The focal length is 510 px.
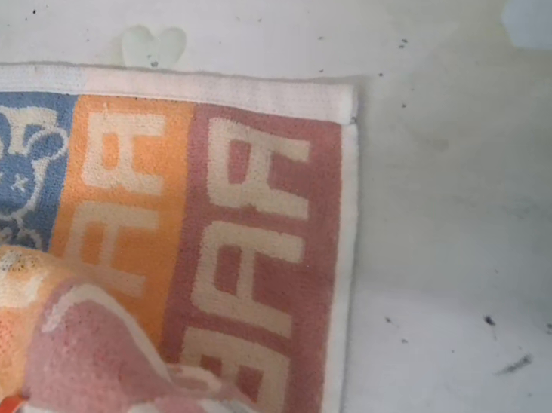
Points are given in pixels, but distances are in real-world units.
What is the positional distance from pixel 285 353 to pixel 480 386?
6.2 cm

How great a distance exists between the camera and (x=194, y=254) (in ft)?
0.70

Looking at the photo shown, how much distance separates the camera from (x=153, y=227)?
217 millimetres

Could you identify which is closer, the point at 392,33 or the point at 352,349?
the point at 352,349

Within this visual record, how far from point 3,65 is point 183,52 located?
0.339 feet

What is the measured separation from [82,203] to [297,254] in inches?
3.87

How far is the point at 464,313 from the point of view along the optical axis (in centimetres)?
20.1

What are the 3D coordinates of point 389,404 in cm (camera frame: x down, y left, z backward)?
(6.4, -3.5, -19.7)

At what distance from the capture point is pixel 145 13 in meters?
0.24

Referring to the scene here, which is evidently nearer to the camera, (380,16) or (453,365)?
(453,365)

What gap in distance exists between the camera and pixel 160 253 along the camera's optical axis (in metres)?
0.21

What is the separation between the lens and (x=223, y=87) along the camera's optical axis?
22.7cm

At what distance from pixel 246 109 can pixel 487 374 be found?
0.12 meters

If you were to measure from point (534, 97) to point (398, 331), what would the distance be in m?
0.09

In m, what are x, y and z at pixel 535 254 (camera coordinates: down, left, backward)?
(0.014, -0.081, -0.203)

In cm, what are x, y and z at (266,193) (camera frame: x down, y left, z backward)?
(-0.5, 0.7, -21.5)

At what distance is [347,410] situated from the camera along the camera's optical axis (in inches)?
7.77

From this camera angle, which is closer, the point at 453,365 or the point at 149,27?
the point at 453,365

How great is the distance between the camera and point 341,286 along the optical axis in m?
0.20

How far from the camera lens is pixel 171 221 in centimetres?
21.6

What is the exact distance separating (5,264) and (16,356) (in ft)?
0.11
